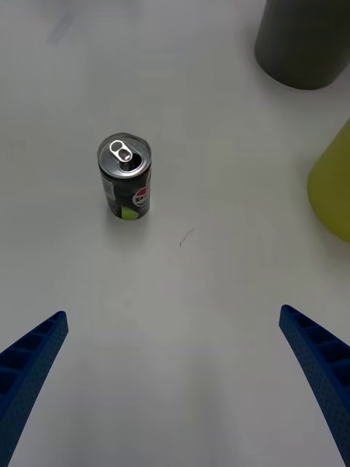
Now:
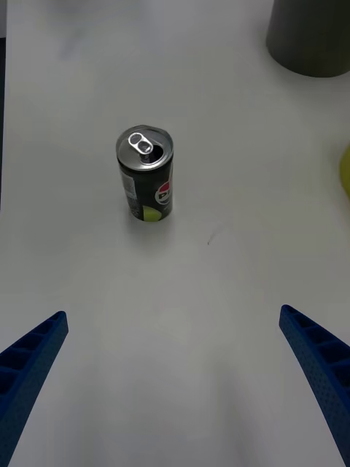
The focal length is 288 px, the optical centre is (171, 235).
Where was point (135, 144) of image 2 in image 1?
[116, 152]
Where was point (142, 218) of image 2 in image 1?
[120, 216]
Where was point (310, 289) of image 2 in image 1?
[270, 292]
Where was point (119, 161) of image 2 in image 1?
[100, 167]
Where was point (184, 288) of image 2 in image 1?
[155, 285]
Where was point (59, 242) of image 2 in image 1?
[39, 235]
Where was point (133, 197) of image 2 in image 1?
[112, 198]
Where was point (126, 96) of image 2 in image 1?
[113, 92]
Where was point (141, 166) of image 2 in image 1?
[121, 173]
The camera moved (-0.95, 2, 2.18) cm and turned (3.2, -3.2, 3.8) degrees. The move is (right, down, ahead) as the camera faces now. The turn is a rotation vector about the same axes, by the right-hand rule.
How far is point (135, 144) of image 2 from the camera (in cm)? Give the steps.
Match in image 1: (116, 152)
Lens distortion: small
With the camera's turn undone = (116, 152) rotated by (-3.2, 3.2, -3.8) degrees = (128, 173)
Disparity in y = 173 − 144 = 29 px
Pixels from centre = 173 − 235 = -62 px
Depth = (focal length × move down − pixels from centre × move ahead) ÷ disparity = (288 × 2 − (-62) × 2.18) ÷ 29 = (576 − (-135.16)) ÷ 29 = 711.16 ÷ 29 = 24.5 cm
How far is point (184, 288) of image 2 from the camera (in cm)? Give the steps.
Match in image 1: (155, 285)
Lens distortion: small
With the camera's turn undone = (155, 285) rotated by (-3.2, 3.2, -3.8) degrees = (175, 302)
Disparity in y = 302 − 288 = 14 px
Pixels from centre = 302 − 235 = 67 px
Depth = (focal length × move down − pixels from centre × move ahead) ÷ disparity = (288 × 2 − 67 × 2.18) ÷ 14 = (576 − 146.06) ÷ 14 = 429.94 ÷ 14 = 30.7 cm
